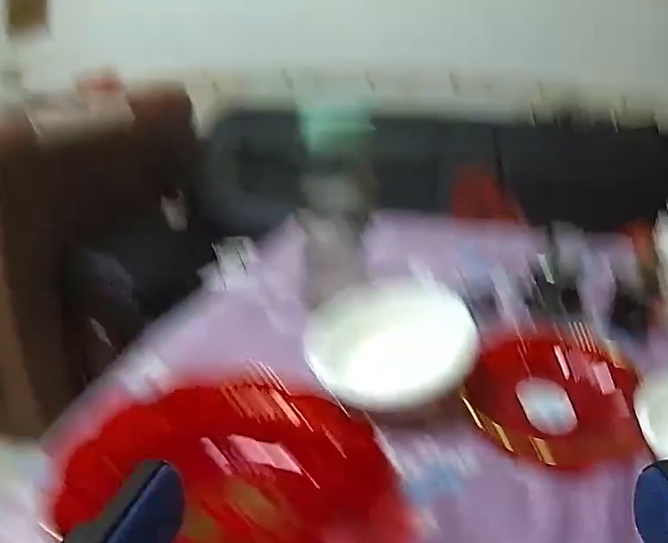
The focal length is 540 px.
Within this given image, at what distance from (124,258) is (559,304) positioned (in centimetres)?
118.5

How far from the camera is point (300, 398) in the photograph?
35.7 cm

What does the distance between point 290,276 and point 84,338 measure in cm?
99.1

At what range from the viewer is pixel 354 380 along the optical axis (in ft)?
1.461

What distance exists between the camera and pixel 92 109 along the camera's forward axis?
1.477 m

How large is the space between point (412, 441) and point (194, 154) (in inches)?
64.83

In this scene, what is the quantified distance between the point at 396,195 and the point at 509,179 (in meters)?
0.353

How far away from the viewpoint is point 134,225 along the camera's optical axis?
5.391 feet

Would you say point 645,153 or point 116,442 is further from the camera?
point 645,153

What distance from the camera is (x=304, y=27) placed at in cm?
182.9

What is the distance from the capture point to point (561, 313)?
0.552 m

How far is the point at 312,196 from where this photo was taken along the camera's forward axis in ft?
1.775

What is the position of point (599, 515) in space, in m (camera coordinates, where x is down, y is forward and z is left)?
(0.157, 0.291, -0.167)

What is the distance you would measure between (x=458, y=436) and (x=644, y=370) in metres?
0.231

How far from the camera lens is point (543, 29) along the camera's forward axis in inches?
64.09

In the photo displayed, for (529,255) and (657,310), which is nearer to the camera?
(657,310)

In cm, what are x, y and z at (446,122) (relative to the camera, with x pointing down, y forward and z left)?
(-51.4, 177.3, -37.4)

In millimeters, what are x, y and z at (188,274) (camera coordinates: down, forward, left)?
(4, 1556, 429)

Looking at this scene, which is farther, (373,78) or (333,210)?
(373,78)

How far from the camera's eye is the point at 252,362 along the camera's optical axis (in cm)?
47.7

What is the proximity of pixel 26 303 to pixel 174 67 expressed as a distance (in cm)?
114.4

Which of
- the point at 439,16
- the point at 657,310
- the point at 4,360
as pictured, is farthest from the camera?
the point at 439,16

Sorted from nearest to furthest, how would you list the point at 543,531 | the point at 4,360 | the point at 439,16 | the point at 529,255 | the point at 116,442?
1. the point at 543,531
2. the point at 116,442
3. the point at 529,255
4. the point at 4,360
5. the point at 439,16
